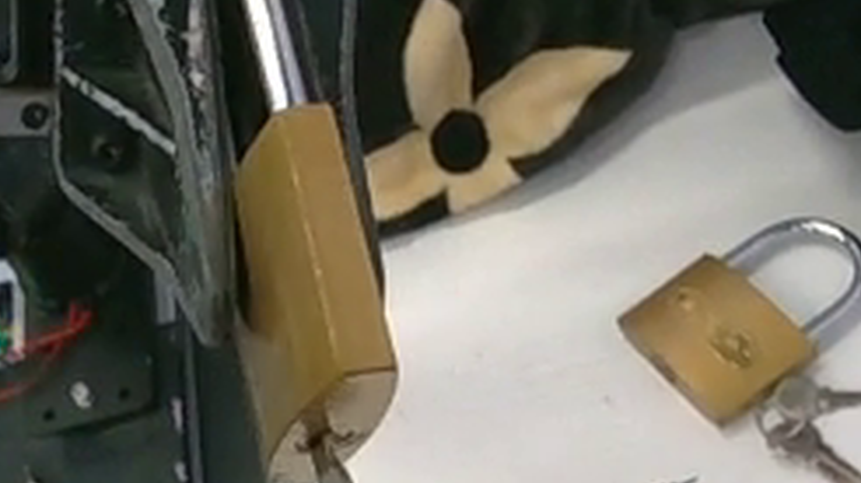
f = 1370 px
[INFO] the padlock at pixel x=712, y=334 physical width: 5.7 cm
